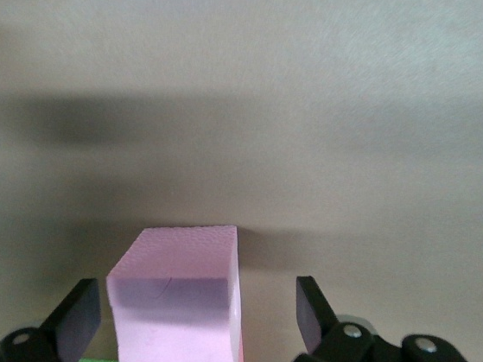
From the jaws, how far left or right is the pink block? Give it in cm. Roughly 1.1 cm to the left for the pink block.
